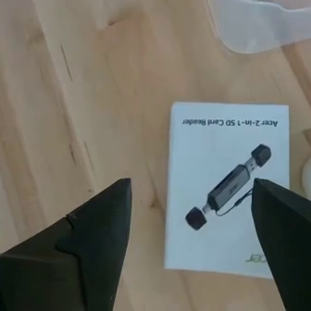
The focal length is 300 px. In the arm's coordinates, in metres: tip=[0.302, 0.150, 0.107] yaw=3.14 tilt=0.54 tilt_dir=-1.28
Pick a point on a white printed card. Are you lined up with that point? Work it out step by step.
White printed card: pixel (226, 186)
Where the gripper would land: (209, 194)
Error right in the picture ≈ 0.012 m
Error up in the picture ≈ 0.006 m
Picture right, in the arm's axes = (cos(yaw), sin(yaw)) = (cos(3.14), sin(3.14)) = (-1.000, 0.002)
Picture up, in the arm's axes = (-sin(yaw), cos(yaw)) = (-0.002, -1.000)
Move = error right × picture right + error up × picture up = 0.012 × (-1.000, 0.002) + 0.006 × (-0.002, -1.000) = (-0.012, -0.006) m
Target = tip + move = (0.302, 0.150) + (-0.012, -0.006) = (0.290, 0.144) m
Distance to move = √((-0.012)² + (-0.006)²) = 0.013 m
Lined up (within 0.02 m)? 0.013 < 0.02, so yes
